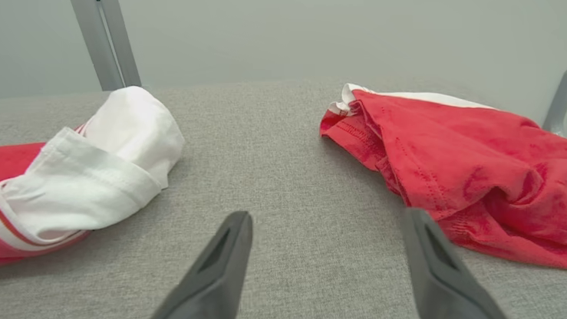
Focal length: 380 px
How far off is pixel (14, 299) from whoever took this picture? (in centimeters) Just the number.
19.8
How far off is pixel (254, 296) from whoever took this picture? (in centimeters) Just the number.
19.6
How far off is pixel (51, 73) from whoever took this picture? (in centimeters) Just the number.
73.5
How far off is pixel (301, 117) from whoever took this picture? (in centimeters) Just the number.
35.9
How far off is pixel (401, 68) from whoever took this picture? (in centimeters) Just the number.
80.7
